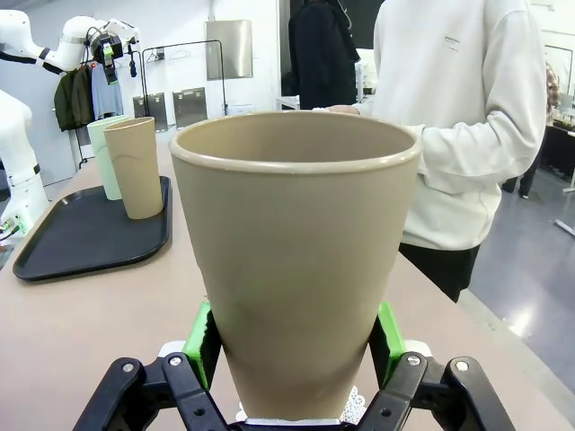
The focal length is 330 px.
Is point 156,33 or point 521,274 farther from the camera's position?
point 156,33

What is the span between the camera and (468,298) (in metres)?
1.557

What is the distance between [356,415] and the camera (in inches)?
8.27

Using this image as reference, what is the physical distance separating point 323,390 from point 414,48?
58.4 cm

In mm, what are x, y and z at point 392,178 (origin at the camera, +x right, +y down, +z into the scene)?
(24, -11, 72)

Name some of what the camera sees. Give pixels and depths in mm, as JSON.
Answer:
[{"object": "cup", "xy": [302, 261], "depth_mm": 78}]

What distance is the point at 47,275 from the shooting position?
350 millimetres

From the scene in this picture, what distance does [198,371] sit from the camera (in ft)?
0.338

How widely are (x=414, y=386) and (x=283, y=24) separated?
462.9cm

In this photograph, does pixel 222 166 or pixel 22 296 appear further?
pixel 22 296

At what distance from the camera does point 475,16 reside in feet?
1.285

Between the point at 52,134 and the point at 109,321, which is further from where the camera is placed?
the point at 52,134

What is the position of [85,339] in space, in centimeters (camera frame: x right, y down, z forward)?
(-20.8, 11.7, 27.1)

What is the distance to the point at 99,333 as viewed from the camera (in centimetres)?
28.2

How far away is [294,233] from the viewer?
73 mm

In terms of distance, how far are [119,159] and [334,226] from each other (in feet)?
1.553

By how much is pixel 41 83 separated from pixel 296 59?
326.8cm

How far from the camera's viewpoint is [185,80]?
12.128ft
